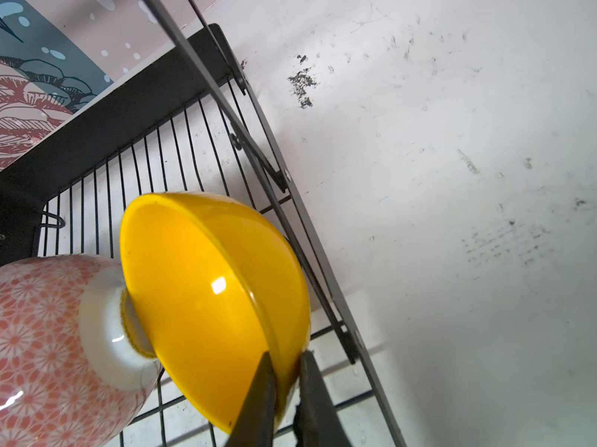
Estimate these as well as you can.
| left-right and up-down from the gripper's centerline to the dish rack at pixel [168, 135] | 13.3 cm to the left and 3.9 cm up. |
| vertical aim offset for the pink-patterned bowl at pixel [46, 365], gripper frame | 1.9 cm down. |
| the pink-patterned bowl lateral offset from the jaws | 10.8 cm to the left. |
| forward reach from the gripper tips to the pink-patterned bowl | 1.3 cm. |
